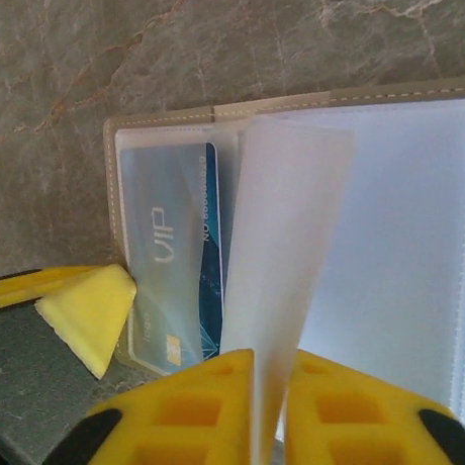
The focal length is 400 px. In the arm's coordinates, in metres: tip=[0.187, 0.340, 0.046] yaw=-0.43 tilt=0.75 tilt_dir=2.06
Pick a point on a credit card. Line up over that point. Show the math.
Credit card: pixel (168, 182)
Spot straight below the gripper: (328, 335)
Error right in the image ≈ -0.065 m
Error up in the image ≈ 0.047 m
Image right, in the arm's axes = (cos(yaw), sin(yaw)) = (cos(-0.43), sin(-0.43)) = (0.909, -0.417)
Image up, in the arm's axes = (-sin(yaw), cos(yaw)) = (0.417, 0.909)
Move = error right × image right + error up × image up = -0.065 × (0.909, -0.417) + 0.047 × (0.417, 0.909) = (-0.039, 0.070) m
New position = tip + move = (0.187, 0.340) + (-0.039, 0.070) = (0.148, 0.410) m
Length of the move = √((-0.039)² + 0.070²) = 0.080 m
Already lined up (within 0.02 m)? 0.080 ≥ 0.02, so no
